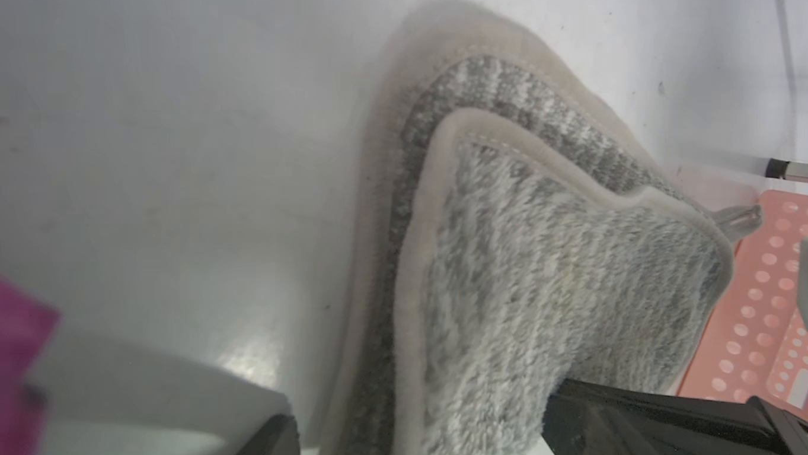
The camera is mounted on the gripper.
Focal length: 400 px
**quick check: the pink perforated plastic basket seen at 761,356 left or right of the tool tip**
The lateral correction needed for the pink perforated plastic basket seen at 761,356 is to the right.

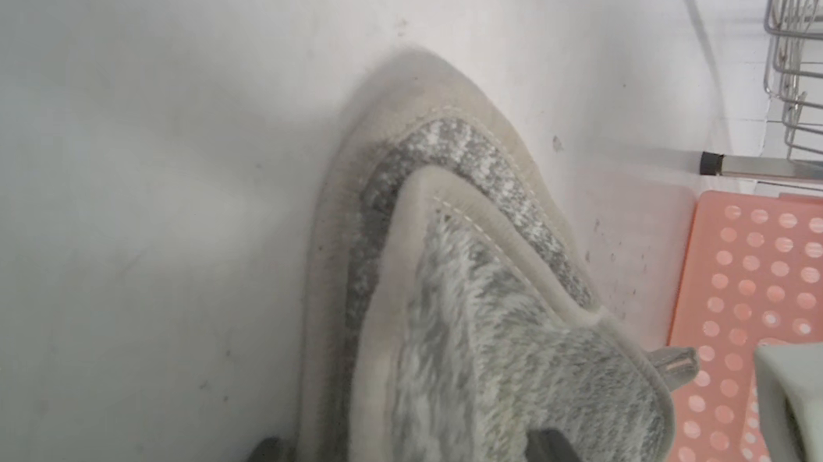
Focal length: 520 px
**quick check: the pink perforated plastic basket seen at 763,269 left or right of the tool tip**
The lateral correction needed for the pink perforated plastic basket seen at 763,269 is to the right.

